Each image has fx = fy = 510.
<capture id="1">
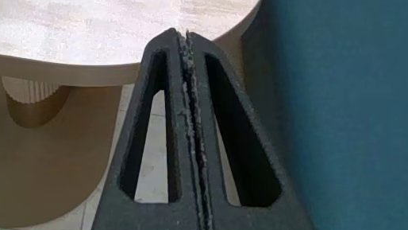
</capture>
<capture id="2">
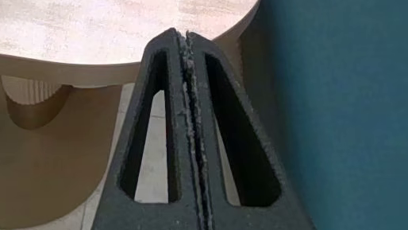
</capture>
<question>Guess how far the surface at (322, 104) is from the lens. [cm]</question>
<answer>roughly 76.4 centimetres</answer>
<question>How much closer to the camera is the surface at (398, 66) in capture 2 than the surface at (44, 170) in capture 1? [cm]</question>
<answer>20.9 centimetres</answer>
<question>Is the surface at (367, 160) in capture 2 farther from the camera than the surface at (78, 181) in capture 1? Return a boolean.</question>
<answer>false</answer>
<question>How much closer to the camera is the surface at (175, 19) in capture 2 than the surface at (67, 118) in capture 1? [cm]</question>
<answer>78.7 centimetres</answer>
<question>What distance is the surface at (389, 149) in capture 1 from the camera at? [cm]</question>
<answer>roughly 73.1 centimetres</answer>
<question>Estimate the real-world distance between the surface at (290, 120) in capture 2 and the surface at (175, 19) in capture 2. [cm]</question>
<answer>roughly 44.6 centimetres</answer>
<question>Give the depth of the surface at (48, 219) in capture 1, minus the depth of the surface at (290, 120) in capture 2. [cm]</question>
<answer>22.6 centimetres</answer>
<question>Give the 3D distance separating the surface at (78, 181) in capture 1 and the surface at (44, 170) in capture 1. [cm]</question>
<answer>roughly 7.6 centimetres</answer>
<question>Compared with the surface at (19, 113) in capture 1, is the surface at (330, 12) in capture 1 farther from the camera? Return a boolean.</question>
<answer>false</answer>
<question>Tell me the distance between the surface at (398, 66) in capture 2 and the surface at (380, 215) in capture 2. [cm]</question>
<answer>roughly 28.0 centimetres</answer>
